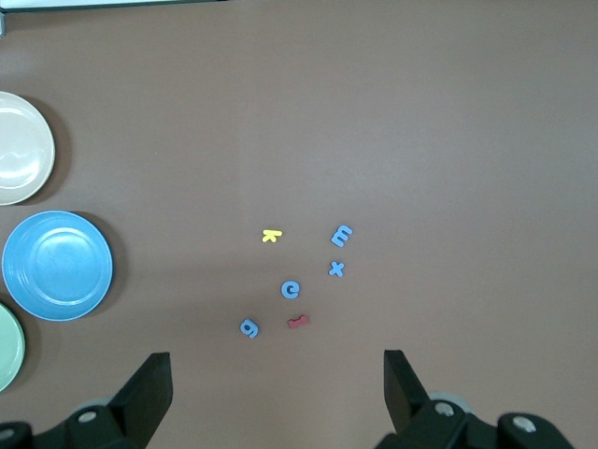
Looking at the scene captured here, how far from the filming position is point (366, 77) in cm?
63.5

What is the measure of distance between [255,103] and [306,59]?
11.8cm

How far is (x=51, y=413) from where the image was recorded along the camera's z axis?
2.233 feet

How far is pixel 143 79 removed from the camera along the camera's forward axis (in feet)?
2.110

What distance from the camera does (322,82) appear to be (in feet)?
2.091

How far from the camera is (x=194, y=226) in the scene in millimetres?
656

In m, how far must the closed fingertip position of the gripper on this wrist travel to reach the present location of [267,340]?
0.526

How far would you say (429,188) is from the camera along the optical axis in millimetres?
644

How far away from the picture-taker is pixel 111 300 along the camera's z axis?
666 mm

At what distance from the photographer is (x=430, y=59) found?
0.632 metres

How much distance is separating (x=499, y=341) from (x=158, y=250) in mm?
647

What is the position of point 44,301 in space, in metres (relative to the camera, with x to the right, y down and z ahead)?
(-0.470, 0.139, 0.656)

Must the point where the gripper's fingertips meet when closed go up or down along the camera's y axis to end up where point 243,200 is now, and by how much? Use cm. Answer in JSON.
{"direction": "up", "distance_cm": 10.5}

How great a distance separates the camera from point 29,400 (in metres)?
0.680

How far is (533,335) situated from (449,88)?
1.551ft

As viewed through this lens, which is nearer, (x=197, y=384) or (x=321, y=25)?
(x=321, y=25)

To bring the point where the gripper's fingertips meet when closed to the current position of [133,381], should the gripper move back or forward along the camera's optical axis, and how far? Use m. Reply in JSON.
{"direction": "back", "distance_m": 0.041}

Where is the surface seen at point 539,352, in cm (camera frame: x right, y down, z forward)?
(43.8, 23.1, 65.7)

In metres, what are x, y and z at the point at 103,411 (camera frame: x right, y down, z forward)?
(-0.059, 0.055, 0.106)

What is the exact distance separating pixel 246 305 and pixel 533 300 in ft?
1.721

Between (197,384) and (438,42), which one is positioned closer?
(438,42)

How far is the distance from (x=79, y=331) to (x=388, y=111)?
695mm

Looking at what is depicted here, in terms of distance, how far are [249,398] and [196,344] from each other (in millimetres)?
141

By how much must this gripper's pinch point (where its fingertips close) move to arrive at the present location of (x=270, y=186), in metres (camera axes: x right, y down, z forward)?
(-0.044, -0.130, 0.486)
